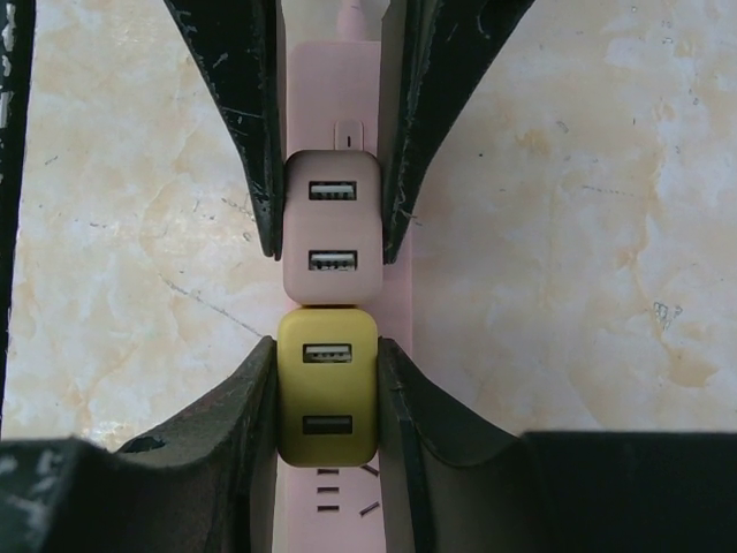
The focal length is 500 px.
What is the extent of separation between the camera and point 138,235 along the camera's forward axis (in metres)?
0.20

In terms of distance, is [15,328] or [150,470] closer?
[150,470]

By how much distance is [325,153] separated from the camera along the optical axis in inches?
5.12

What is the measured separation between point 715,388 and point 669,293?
4.3 centimetres

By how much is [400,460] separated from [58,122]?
196mm

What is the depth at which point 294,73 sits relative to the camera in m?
0.18

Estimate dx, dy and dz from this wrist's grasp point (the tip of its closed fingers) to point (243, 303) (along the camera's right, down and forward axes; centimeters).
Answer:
(-4.0, -1.1, 4.9)

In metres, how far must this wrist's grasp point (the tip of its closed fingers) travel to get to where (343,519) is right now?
0.07

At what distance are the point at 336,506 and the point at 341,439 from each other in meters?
0.06

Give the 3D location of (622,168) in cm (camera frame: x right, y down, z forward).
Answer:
(10.5, -4.5, 21.0)

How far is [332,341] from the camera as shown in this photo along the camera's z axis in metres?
0.12

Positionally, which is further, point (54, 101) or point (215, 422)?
point (54, 101)

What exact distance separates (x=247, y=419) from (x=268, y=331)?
0.377ft

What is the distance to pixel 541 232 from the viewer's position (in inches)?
8.13

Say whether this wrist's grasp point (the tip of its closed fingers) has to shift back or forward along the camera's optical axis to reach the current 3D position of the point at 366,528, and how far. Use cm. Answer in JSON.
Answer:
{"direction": "forward", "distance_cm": 2.5}

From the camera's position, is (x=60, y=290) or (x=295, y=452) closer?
(x=295, y=452)

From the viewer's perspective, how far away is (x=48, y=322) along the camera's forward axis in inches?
7.58

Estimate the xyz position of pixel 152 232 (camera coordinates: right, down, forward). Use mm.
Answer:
(-87, -18, 197)

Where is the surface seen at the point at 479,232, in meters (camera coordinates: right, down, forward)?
(0.045, -0.018, 0.205)

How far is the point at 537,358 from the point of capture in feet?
0.67

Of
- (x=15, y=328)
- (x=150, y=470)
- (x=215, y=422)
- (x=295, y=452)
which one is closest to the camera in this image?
(x=150, y=470)

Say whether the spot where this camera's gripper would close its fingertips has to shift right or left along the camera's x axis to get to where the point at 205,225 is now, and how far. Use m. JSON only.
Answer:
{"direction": "left", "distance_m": 0.056}

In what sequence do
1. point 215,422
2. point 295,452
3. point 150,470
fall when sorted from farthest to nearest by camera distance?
point 295,452 > point 215,422 > point 150,470

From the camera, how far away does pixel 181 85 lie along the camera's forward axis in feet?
0.66

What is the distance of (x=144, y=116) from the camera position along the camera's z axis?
19.9 centimetres

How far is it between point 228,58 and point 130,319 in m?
0.14

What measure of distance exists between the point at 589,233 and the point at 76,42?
0.23m
